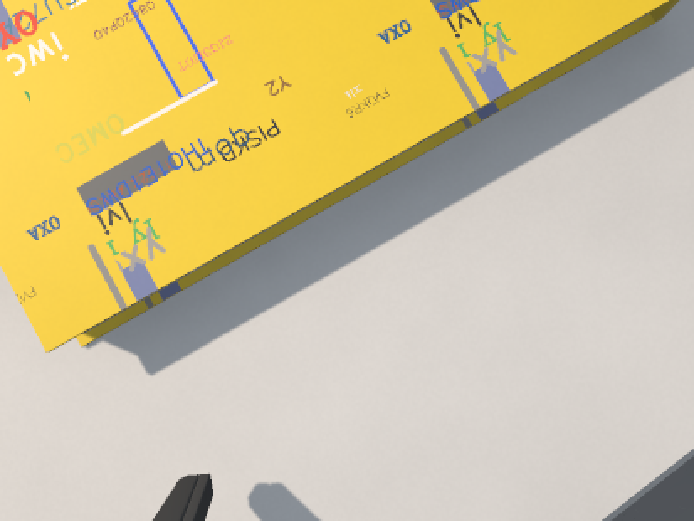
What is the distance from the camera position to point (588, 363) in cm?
12.5

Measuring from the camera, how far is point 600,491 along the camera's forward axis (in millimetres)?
124

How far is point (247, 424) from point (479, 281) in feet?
0.173

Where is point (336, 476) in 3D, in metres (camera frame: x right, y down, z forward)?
(-0.002, 0.041, 0.128)

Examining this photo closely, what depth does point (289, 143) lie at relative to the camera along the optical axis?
118 millimetres

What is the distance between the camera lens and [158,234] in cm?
11.9

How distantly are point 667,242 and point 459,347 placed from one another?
1.79 inches

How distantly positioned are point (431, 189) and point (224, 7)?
0.051 metres

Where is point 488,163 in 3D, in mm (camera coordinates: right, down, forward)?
(28, -19, 129)

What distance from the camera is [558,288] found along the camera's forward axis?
0.415 ft

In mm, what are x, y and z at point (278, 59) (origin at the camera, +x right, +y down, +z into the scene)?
(-12, -36, 119)

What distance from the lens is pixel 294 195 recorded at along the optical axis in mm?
118

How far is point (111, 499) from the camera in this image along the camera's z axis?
0.430 ft

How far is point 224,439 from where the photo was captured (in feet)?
0.427

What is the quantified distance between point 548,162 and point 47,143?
9.3 cm

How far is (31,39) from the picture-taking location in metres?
0.123
